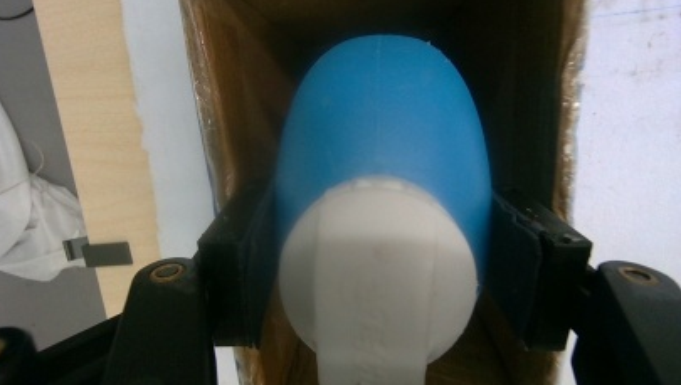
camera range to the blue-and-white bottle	6.5 centimeters
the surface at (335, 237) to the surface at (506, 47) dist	10.8 centimeters
